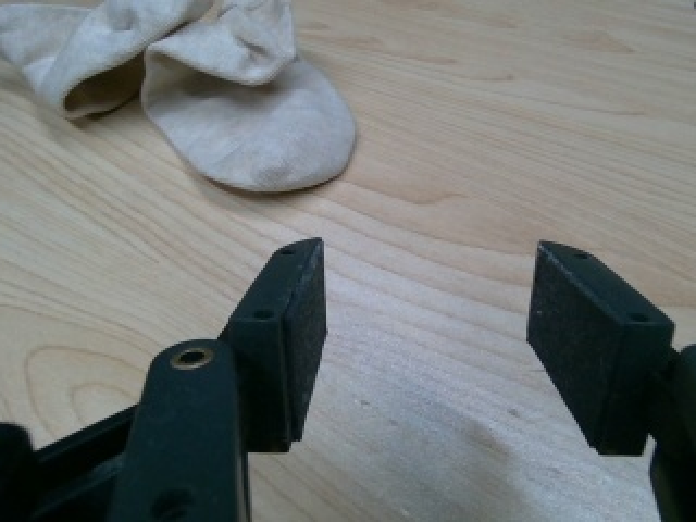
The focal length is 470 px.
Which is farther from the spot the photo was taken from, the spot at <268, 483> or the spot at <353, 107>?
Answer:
The spot at <353, 107> is further.
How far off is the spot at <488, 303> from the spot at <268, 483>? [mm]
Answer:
81 millimetres
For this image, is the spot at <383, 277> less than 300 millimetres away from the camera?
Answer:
Yes
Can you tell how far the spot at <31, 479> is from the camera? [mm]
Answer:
About 58 millimetres.
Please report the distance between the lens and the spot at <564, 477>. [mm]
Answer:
About 111 millimetres from the camera.
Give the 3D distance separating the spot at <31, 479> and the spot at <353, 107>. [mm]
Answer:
I get 196 millimetres.
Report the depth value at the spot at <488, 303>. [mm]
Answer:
Its depth is about 146 millimetres.
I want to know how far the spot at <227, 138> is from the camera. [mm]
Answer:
Somewhere near 200 millimetres.
